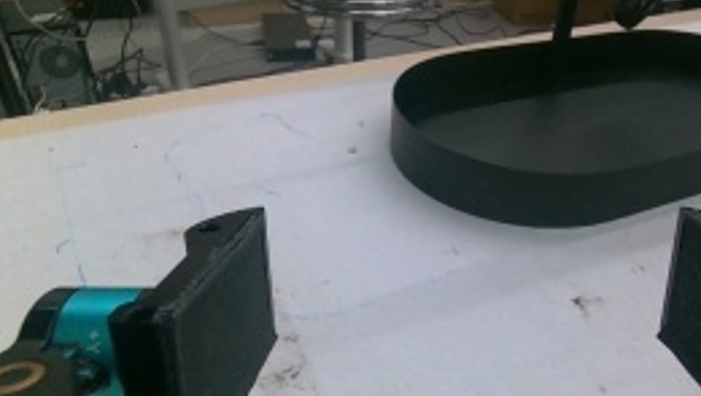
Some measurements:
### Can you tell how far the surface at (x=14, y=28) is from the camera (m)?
1.467 m

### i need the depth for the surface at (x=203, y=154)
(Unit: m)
0.338 m

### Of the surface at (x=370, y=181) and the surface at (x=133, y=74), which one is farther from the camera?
the surface at (x=133, y=74)

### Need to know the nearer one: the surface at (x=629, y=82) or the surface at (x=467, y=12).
the surface at (x=629, y=82)

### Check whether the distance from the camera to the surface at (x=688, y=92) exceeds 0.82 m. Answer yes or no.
no

